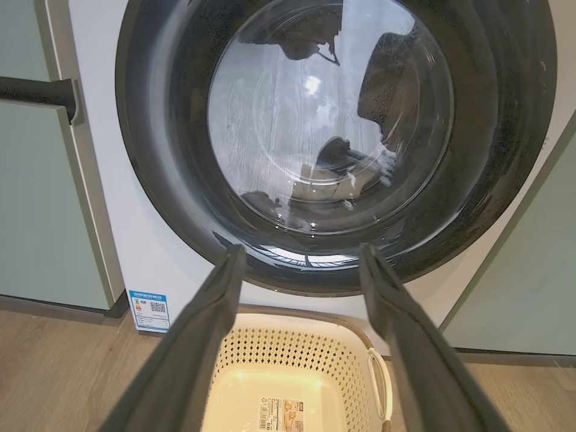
Prompt: Is the surface at <465, 261> nearer the camera than the surface at <188, 57> is?
Response: No

Prompt: camera to the surface at <303, 87> distance pls
Response: I'd say 34.0 centimetres.

Prompt: Which of the surface at <449, 226> or the surface at <16, 333> is the shorter distance from the camera?
Response: The closer one is the surface at <449, 226>.

Prompt: Is the surface at <188, 60> at a shallower depth than the surface at <8, 347>?
Response: Yes

Prompt: need distance the surface at <449, 226> to the surface at <16, 333>
Response: Around 85.3 centimetres.

Prompt: Based on this photo, what's the distance between the surface at <188, 60> and the surface at <303, 87>?
Response: approx 12.9 centimetres

